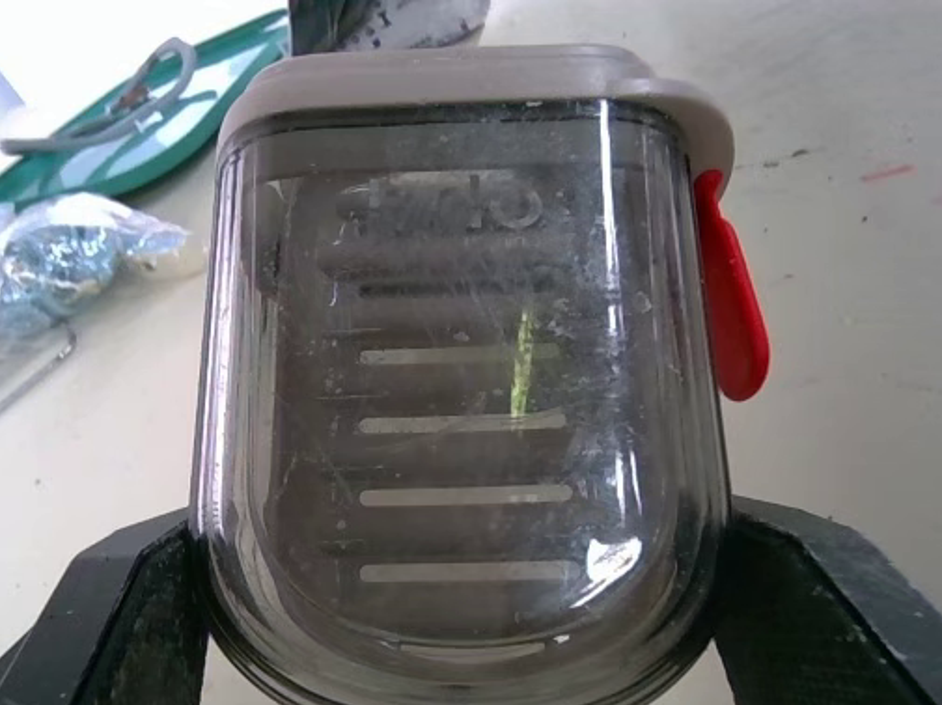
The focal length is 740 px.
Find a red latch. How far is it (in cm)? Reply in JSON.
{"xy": [730, 278], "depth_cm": 10.4}
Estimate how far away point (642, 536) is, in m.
0.08
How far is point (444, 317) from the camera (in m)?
0.09
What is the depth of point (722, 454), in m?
0.09
